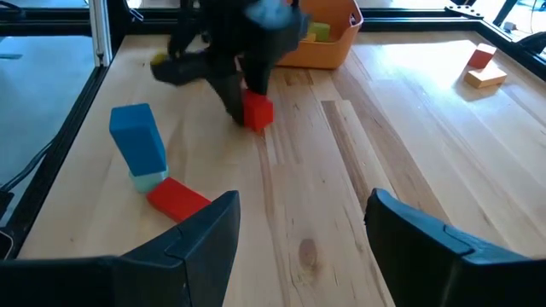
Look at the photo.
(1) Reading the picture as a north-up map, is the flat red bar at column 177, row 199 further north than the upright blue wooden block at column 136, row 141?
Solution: no
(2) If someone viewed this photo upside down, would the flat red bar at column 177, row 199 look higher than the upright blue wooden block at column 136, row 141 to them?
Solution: yes
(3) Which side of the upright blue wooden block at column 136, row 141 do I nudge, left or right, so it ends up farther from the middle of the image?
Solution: right
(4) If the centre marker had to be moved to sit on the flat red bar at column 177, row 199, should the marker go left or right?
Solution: left
